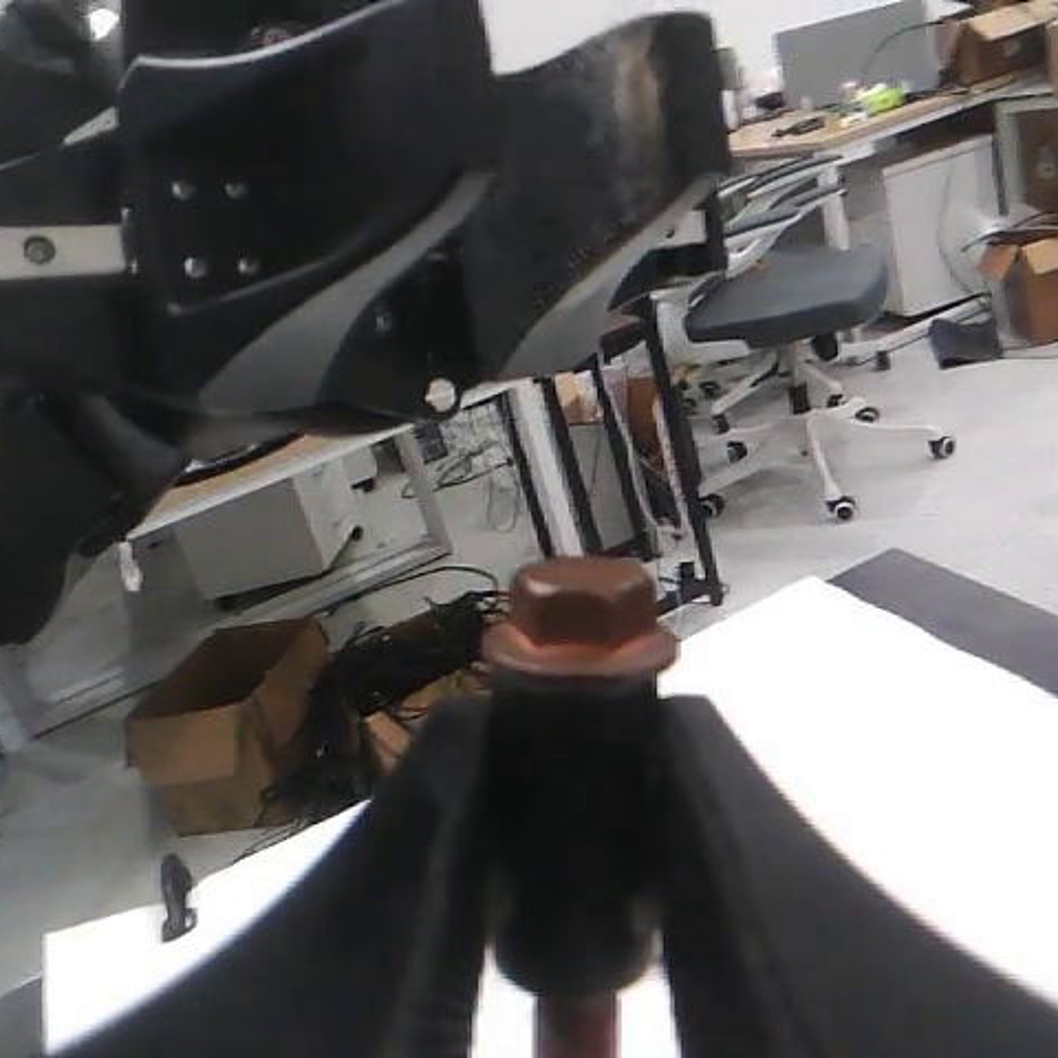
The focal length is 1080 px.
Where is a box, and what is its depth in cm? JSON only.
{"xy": [212, 732], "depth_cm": 196.6}
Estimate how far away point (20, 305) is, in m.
0.170
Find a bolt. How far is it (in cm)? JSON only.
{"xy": [580, 611], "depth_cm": 10.5}
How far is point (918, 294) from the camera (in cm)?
345.3
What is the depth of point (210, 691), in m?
2.193
